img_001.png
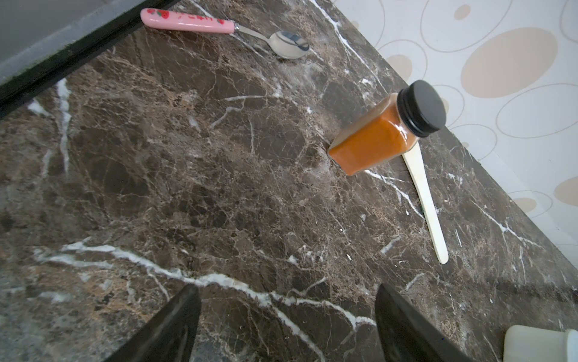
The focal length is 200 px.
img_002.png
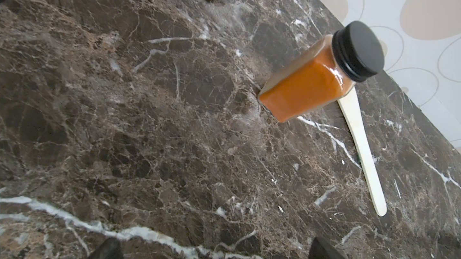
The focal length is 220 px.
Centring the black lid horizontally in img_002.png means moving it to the left.
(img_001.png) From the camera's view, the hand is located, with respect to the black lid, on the left.
